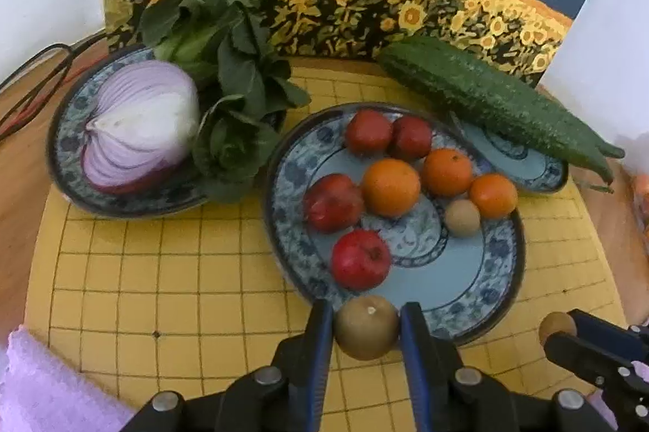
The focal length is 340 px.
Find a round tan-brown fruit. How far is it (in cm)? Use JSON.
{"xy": [366, 324], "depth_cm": 11.0}
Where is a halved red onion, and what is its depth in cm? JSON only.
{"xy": [143, 124], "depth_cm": 14.4}
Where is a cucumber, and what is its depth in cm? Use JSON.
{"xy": [461, 84], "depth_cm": 24.0}
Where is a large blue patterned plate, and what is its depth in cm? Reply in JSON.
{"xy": [465, 281], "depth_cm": 20.6}
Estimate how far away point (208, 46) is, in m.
0.167
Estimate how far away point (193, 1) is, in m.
0.152
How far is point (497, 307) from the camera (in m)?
0.191
